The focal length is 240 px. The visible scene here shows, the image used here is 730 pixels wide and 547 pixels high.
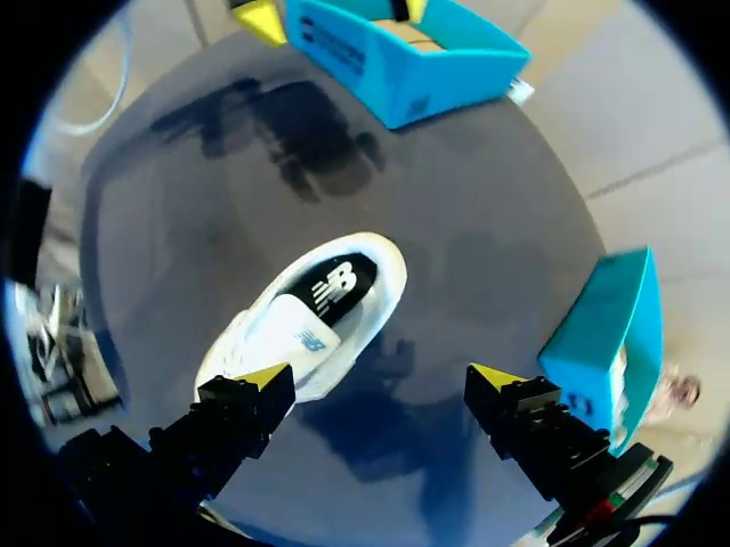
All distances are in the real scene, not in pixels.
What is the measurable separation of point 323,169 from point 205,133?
22.5 cm

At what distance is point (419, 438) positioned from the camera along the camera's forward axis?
27.1 centimetres

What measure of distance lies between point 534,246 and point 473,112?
26.0cm

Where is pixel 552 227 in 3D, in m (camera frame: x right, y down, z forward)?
(0.301, -0.093, 0.338)

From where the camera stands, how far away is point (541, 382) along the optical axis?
69mm

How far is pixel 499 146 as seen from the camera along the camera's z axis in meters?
0.332

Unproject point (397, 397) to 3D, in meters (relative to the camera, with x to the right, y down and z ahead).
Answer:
(0.020, 0.144, 0.270)

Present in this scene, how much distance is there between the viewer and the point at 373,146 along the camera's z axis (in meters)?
0.291

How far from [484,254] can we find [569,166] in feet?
1.149

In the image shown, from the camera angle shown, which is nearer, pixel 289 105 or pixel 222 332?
pixel 222 332

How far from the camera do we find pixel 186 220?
240 mm

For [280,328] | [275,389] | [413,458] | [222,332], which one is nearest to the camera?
[275,389]

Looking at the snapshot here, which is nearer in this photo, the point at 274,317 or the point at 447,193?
the point at 274,317

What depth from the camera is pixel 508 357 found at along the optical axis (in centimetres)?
30.1

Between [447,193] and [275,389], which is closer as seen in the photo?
[275,389]

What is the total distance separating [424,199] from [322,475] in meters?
0.403

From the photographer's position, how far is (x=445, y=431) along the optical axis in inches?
10.92

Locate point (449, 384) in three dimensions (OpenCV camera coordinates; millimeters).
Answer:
(89, 136, 283)

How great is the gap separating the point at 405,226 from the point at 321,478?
0.363 metres

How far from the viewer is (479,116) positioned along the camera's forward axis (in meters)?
0.332

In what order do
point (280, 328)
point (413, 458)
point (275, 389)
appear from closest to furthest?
point (275, 389) → point (280, 328) → point (413, 458)

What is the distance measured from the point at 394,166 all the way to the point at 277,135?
0.173 metres

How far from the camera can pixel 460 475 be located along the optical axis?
276mm
